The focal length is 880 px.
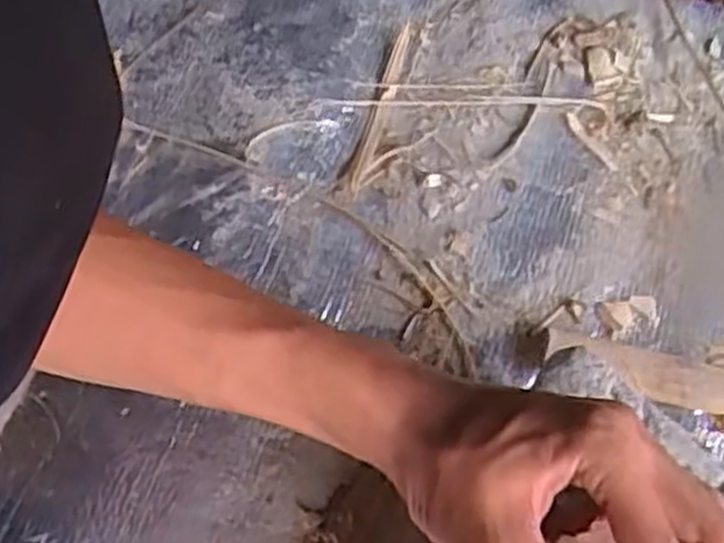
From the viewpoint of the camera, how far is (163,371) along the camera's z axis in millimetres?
344

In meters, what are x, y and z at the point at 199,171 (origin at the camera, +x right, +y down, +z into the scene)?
(-0.105, -0.065, 0.565)

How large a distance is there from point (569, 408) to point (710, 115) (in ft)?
1.16

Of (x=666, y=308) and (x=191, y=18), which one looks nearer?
(x=666, y=308)

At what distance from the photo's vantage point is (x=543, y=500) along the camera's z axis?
1.035 feet

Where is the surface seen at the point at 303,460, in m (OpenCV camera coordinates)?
(-0.032, 0.102, 0.484)

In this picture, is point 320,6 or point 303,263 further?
point 320,6

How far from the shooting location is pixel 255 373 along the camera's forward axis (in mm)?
340

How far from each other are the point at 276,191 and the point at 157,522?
21.1 centimetres

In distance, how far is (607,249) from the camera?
21.60 inches

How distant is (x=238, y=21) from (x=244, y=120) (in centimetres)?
9.1

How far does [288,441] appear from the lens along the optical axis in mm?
490

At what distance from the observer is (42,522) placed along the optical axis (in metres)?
0.47

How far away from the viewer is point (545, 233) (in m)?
0.55

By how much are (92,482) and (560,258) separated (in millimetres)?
301

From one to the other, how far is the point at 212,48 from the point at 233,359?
34.3 cm

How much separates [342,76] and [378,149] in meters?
0.06

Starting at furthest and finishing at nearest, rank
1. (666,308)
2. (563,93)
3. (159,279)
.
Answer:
(563,93) → (666,308) → (159,279)

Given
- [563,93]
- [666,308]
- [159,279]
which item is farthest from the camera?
[563,93]

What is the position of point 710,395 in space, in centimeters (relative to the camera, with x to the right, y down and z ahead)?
(19.5, 6.9, 49.9)

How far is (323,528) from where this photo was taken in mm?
472

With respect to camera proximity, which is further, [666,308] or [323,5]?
[323,5]

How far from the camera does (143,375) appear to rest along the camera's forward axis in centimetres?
34.7
